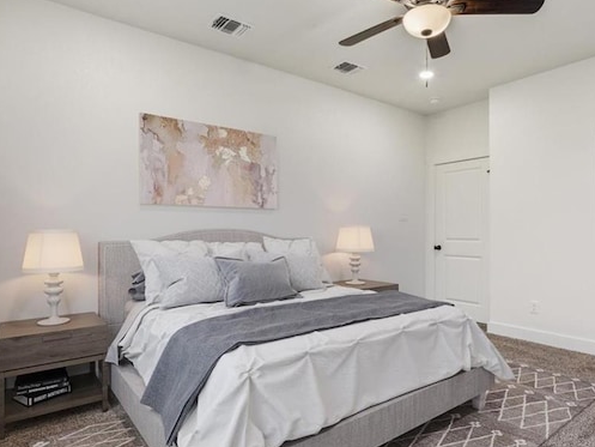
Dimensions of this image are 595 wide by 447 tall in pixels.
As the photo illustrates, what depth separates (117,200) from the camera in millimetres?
3242

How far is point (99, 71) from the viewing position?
126 inches

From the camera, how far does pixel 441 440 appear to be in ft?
6.99

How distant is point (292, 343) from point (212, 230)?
6.55ft

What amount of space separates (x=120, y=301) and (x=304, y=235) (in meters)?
1.89

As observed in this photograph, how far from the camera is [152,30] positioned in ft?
11.1

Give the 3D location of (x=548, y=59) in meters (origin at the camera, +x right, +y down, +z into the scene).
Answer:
(2.41, -1.57, 3.61)

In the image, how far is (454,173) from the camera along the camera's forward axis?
17.0ft

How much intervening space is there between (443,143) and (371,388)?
166 inches

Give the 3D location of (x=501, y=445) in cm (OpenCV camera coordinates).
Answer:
(111, 121, 205)

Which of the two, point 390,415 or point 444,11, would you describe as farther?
point 444,11

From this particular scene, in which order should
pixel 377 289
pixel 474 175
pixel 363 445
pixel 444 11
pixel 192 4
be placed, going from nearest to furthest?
pixel 363 445, pixel 444 11, pixel 192 4, pixel 377 289, pixel 474 175

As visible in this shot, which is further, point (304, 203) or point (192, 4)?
point (304, 203)

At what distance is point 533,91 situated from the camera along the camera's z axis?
4.00 meters

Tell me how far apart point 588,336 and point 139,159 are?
436 cm

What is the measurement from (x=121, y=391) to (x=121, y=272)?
926mm

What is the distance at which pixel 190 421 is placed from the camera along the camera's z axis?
5.40 feet

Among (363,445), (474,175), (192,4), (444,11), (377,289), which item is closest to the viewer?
(363,445)

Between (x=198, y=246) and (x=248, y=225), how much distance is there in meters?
0.73

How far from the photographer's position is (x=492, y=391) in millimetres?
2762

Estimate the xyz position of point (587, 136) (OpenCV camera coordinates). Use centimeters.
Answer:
(278, -84, 358)

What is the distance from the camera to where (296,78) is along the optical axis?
14.0ft

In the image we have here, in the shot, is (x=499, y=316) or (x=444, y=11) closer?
(x=444, y=11)
